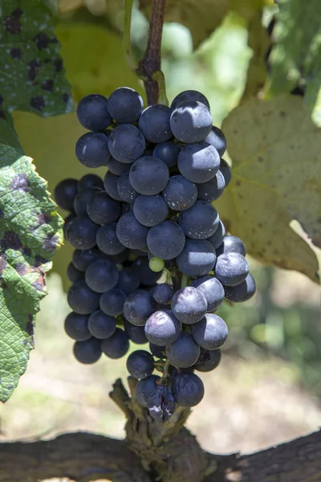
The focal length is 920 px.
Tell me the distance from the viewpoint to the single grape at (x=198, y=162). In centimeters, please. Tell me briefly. Roughly 37.6 cm from the viewpoint.
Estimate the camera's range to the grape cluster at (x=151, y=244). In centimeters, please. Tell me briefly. Roughly 38.4 cm.
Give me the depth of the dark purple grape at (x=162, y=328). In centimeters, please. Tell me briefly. Estimated at 38.0 cm.
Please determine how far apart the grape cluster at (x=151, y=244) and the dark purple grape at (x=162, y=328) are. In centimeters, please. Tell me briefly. Best guess: 3.5 cm.
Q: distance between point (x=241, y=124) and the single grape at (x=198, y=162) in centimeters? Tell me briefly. Approximately 13.2 cm.
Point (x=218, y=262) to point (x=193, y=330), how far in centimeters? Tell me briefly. 3.2 cm
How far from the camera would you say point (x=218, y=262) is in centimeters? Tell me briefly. 39.7 cm from the camera.
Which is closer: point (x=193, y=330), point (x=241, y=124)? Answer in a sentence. Pretty sure it's point (x=193, y=330).
